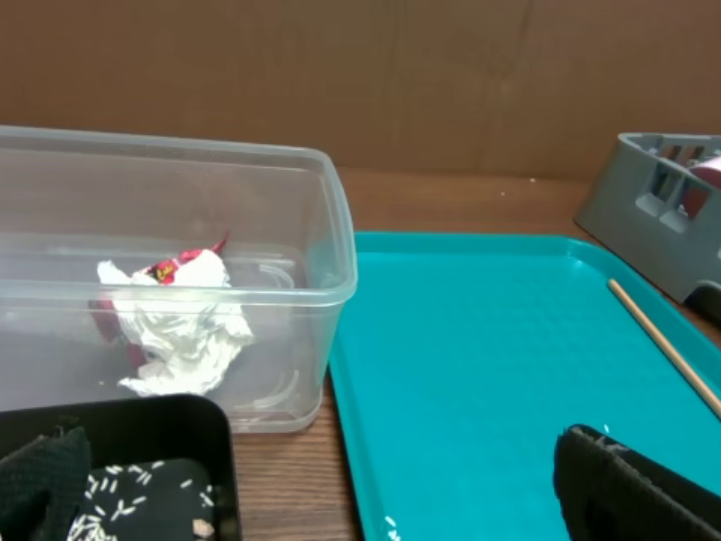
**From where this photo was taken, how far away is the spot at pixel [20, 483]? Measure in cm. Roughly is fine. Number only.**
7

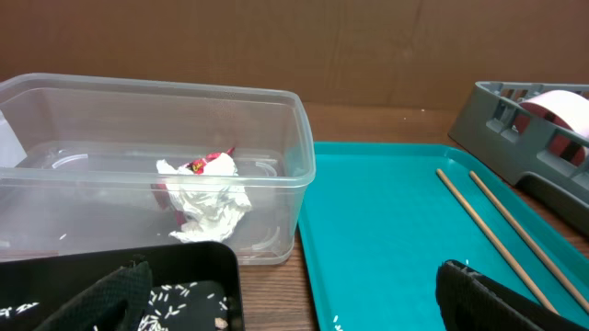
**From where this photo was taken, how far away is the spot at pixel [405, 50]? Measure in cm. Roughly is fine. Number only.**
58

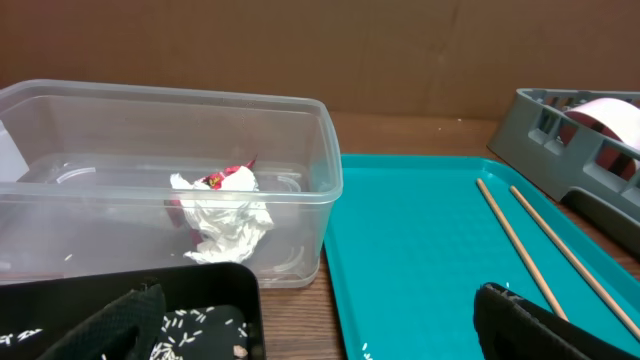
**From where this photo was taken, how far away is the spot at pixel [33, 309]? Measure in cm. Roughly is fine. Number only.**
22

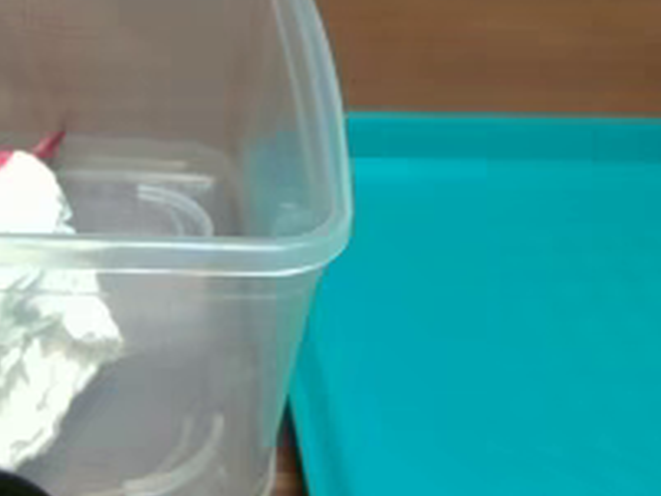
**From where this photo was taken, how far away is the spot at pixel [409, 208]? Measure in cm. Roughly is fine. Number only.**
43

